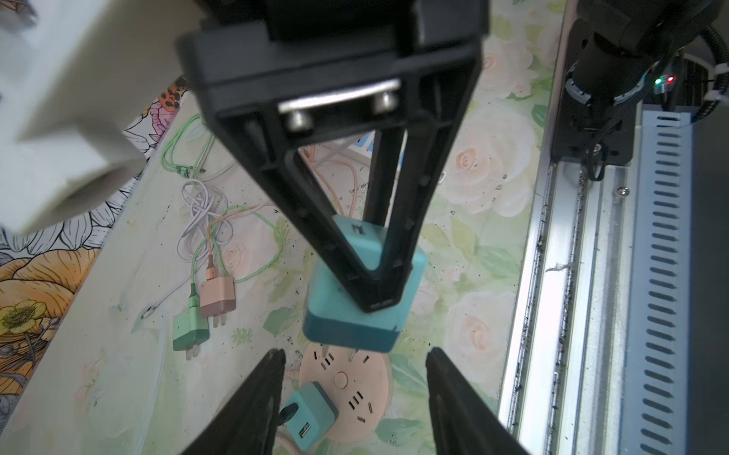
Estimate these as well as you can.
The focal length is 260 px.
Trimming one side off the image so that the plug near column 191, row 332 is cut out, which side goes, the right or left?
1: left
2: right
1
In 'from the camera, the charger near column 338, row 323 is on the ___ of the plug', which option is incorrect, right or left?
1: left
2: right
1
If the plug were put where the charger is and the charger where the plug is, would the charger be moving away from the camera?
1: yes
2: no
1
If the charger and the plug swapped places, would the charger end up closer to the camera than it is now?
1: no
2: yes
1
